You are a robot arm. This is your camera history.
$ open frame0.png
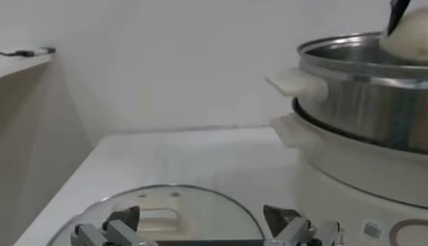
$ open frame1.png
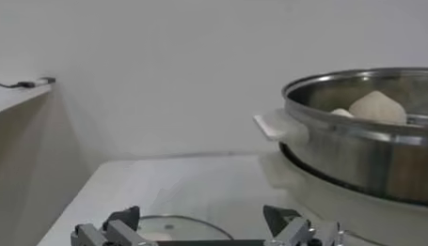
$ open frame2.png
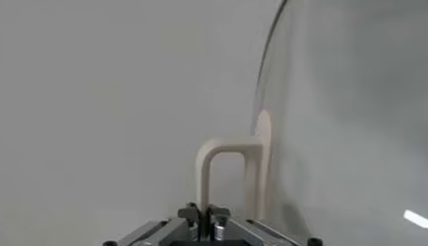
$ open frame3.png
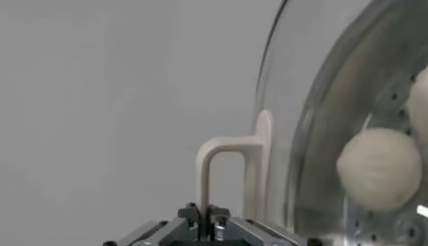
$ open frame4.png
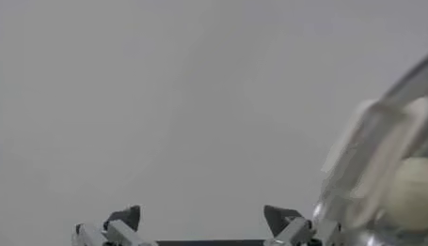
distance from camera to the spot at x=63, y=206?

The depth is 59.5 cm.

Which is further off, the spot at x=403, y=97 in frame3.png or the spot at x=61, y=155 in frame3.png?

Looks like the spot at x=61, y=155 in frame3.png.

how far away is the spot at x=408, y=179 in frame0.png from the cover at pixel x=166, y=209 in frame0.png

Approximately 24.5 cm.

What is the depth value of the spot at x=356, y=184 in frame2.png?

It's roughly 33.9 cm from the lens.

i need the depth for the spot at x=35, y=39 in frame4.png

The camera is 59.1 cm from the spot at x=35, y=39 in frame4.png.

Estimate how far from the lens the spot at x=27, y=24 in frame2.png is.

52.6 cm.

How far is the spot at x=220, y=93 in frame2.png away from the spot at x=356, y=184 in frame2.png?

Estimated: 30.4 cm.

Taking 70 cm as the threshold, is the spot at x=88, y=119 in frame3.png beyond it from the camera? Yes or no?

no

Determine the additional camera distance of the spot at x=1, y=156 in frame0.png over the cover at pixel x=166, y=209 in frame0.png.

The spot at x=1, y=156 in frame0.png sits 41.0 cm further back.

